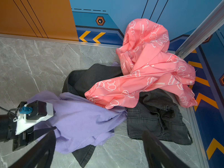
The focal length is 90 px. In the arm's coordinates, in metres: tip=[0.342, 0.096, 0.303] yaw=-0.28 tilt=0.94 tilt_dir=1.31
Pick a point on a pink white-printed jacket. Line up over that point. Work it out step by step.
Pink white-printed jacket: pixel (149, 65)
Spot straight below the gripper: (100, 133)
Gap right in the image ≈ 0.148 m
Gap up in the image ≈ 0.166 m
Image right, in the arm's axes = (cos(yaw), sin(yaw)) = (cos(-0.28), sin(-0.28)) = (0.961, -0.276)
Image up, in the arm's axes = (-sin(yaw), cos(yaw)) = (0.276, 0.961)
Move = gap right × image right + gap up × image up = 0.148 × (0.961, -0.276) + 0.166 × (0.276, 0.961) = (0.188, 0.119) m
Target = tip + move = (0.342, 0.096) + (0.188, 0.119) = (0.530, 0.215) m
Length of the move = √(0.188² + 0.119²) = 0.222 m
Lined up to begin with (within 0.02 m)? 0.222 ≥ 0.02, so no
